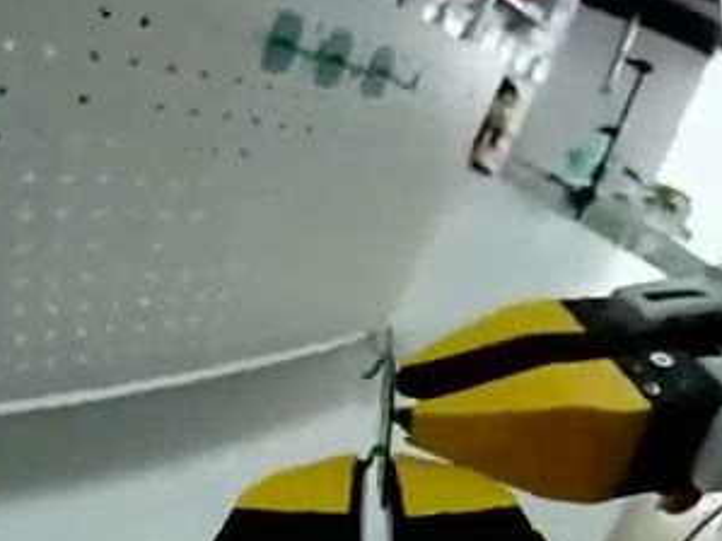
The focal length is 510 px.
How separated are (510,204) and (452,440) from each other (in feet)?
5.457

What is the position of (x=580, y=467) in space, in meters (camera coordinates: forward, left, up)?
(0.091, -0.044, -0.041)

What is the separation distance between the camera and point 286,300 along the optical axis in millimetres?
495

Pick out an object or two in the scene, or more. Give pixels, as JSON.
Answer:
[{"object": "thin dark metal hook wire", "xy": [387, 385]}]

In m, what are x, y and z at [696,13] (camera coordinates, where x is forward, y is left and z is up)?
(3.849, -3.387, 2.474)

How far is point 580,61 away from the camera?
185.20 inches

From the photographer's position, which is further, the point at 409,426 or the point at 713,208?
the point at 713,208

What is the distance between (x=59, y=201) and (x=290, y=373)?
0.316 meters

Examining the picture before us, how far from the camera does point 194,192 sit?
13.75 inches

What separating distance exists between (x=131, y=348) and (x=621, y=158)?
5284mm

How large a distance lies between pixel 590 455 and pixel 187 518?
1.098ft

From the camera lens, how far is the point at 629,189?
3602 mm

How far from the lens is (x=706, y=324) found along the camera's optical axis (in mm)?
119

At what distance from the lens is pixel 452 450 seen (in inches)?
3.85

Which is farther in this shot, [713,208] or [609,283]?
[713,208]

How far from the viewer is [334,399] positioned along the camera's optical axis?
1.718 ft

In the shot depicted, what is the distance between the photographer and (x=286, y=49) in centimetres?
32.9

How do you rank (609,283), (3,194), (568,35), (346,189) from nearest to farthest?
(3,194)
(346,189)
(609,283)
(568,35)
